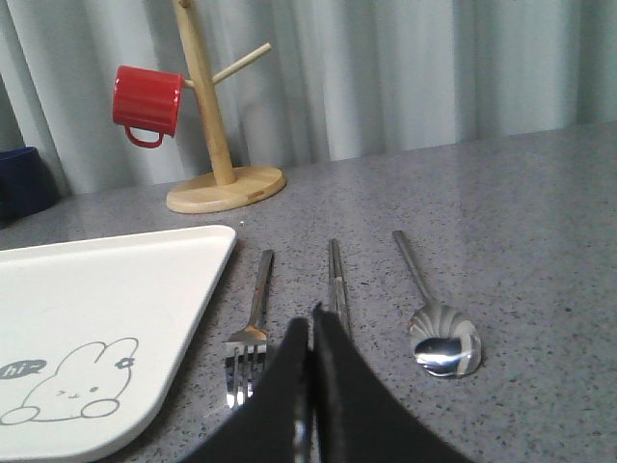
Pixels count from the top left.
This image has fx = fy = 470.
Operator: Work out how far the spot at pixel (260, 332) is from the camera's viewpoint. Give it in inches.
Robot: 11.0in from the camera.
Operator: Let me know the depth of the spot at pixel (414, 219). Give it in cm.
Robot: That's 43.2cm.
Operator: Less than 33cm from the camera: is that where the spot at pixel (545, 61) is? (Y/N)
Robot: N
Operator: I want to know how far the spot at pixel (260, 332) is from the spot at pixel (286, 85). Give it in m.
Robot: I'd say 0.440m.
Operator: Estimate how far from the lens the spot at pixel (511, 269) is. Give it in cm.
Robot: 32.8cm, roughly.
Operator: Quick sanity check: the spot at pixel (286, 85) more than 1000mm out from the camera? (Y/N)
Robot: N
